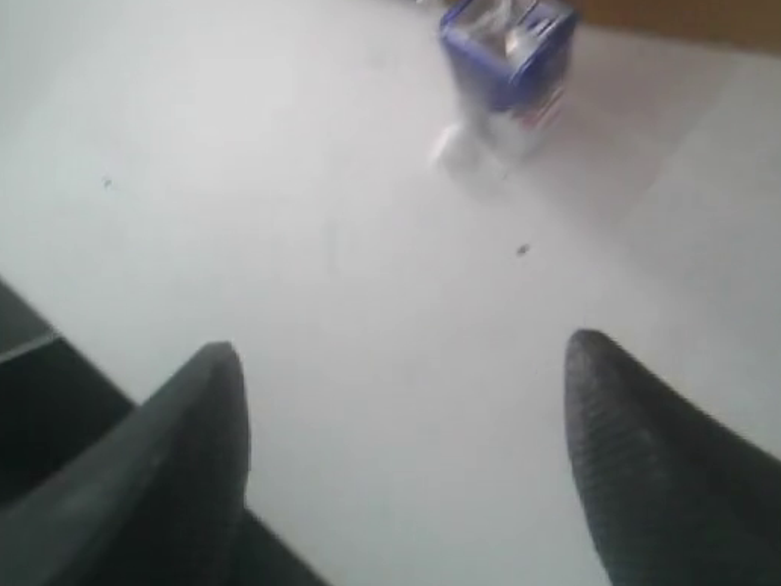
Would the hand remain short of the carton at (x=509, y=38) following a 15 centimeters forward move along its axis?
yes
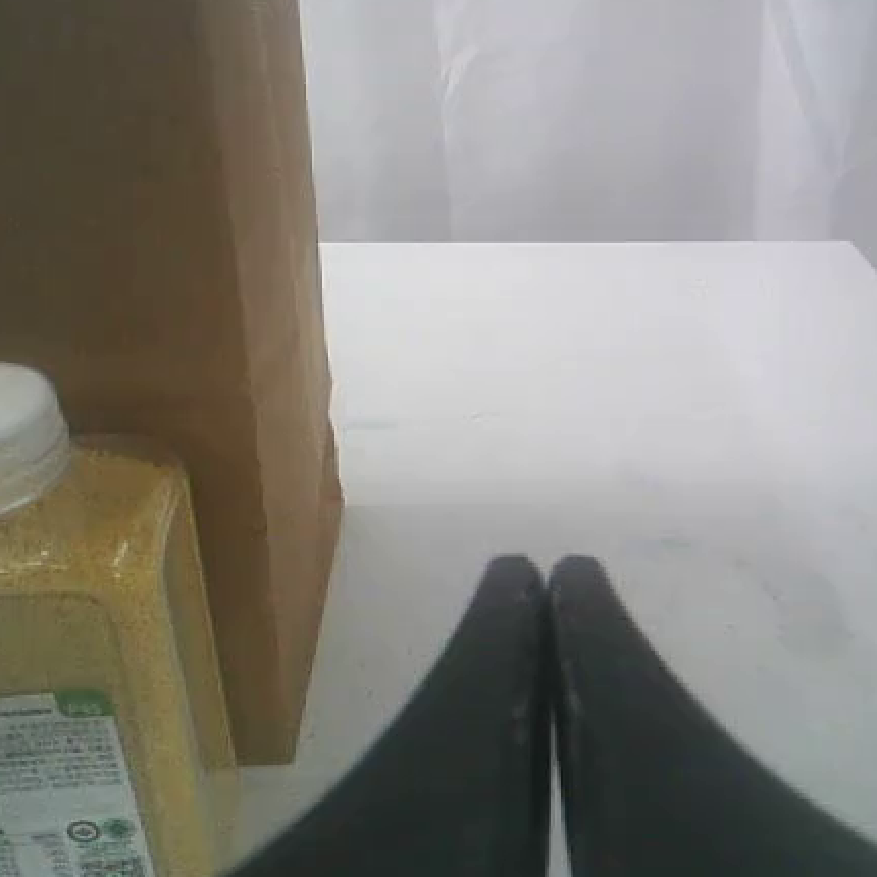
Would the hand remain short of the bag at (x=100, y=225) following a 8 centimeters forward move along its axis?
yes
